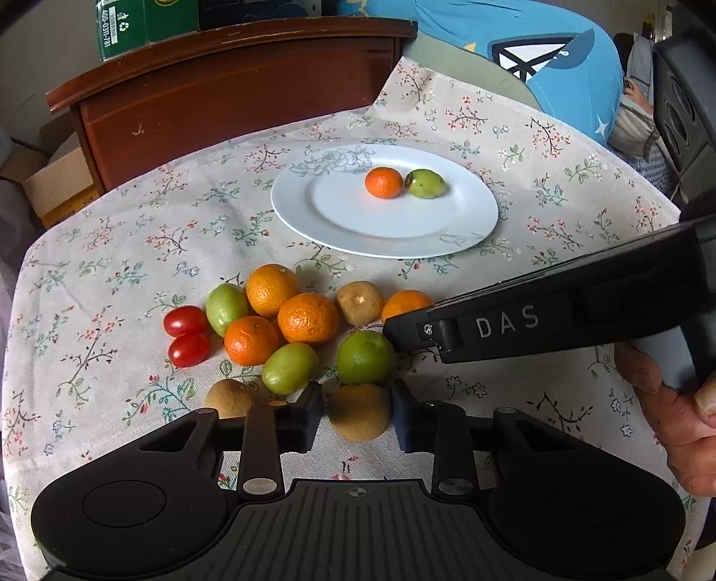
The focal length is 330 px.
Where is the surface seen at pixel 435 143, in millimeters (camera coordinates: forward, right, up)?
(387, 98, 215)

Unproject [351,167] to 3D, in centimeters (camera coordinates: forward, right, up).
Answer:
(33.2, -0.9, 15.0)

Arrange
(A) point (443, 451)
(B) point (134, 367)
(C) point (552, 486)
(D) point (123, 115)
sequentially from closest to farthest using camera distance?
(C) point (552, 486) → (A) point (443, 451) → (B) point (134, 367) → (D) point (123, 115)

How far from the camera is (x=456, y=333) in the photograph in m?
0.103

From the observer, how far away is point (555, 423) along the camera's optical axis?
0.155 metres

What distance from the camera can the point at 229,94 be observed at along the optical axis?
32.1 centimetres

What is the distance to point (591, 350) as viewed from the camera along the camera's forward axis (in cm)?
18.8

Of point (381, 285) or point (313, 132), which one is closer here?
point (381, 285)

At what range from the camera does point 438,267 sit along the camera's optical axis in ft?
0.788

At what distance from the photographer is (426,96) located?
1.331 ft

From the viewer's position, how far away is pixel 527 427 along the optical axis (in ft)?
0.269

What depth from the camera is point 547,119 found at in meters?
0.286

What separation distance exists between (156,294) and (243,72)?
28.8cm

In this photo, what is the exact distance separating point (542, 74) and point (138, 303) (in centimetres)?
45.4

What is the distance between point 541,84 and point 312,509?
418mm

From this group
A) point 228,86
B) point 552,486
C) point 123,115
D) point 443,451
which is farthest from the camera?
point 228,86

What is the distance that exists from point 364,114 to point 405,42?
0.146 metres

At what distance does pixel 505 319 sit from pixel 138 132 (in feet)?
1.354

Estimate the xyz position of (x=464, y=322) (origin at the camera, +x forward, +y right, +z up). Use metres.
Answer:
(0.098, 0.032, -0.004)

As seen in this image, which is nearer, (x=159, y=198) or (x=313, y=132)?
(x=159, y=198)

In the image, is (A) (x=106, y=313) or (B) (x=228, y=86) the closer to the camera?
(A) (x=106, y=313)

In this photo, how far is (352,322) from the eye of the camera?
0.188 meters

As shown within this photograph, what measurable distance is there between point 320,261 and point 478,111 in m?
0.300
